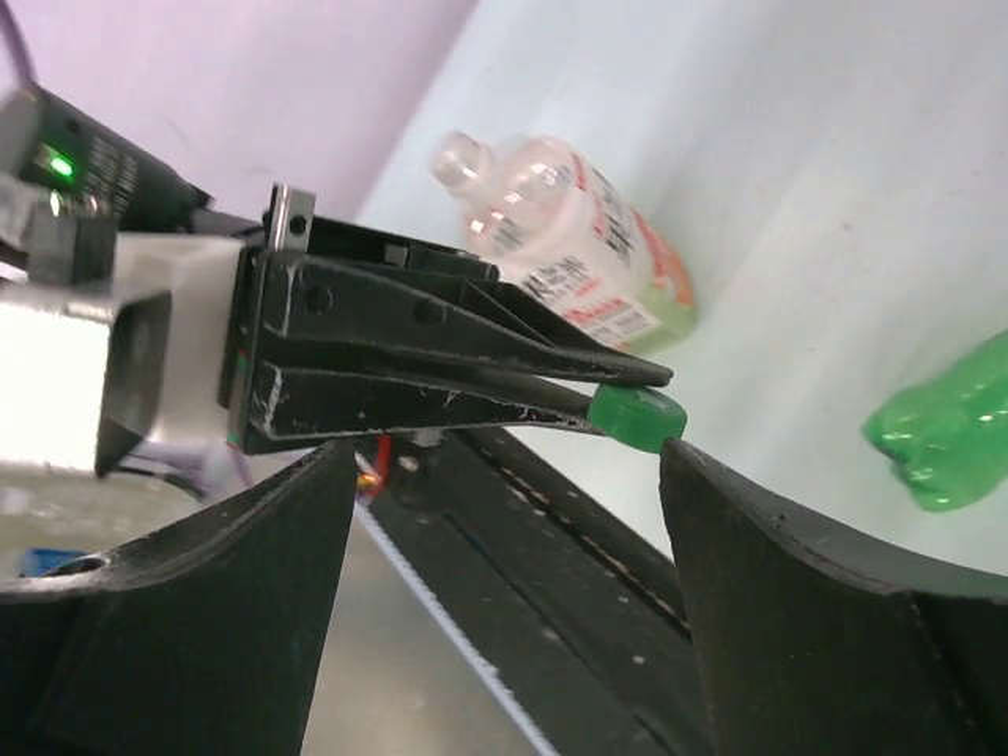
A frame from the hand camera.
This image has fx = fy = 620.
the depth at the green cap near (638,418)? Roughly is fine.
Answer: About 18 centimetres
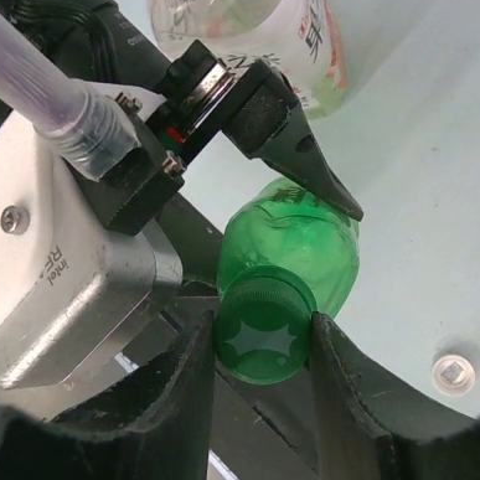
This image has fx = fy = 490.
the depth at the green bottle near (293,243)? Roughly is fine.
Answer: About 19 centimetres
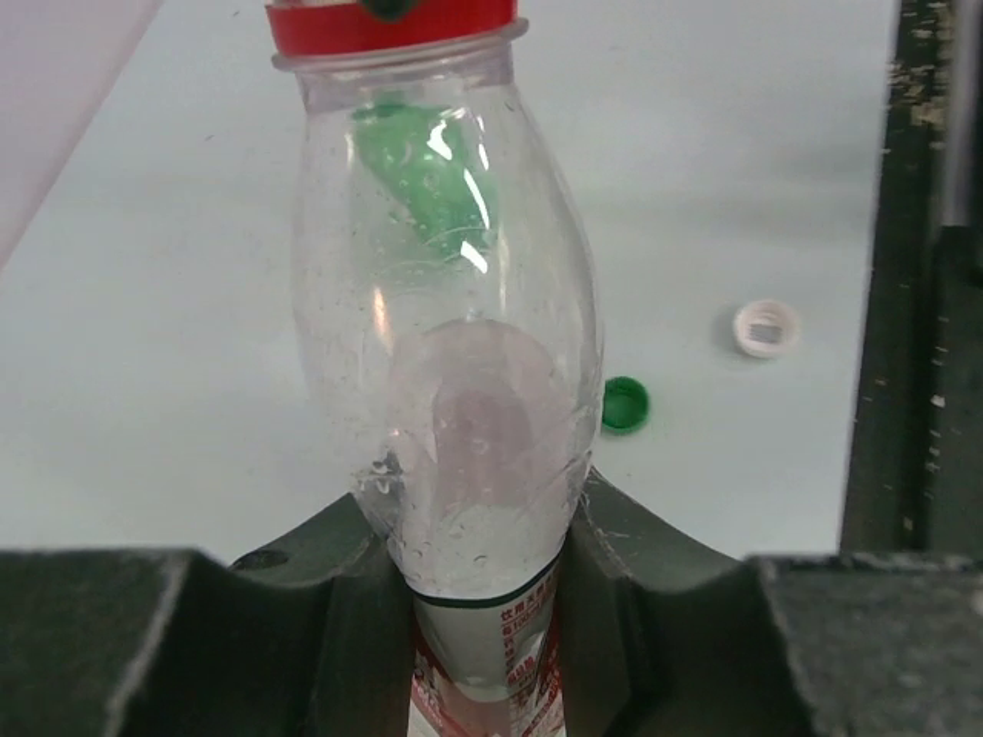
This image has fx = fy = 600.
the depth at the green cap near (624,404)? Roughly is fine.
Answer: About 33 centimetres
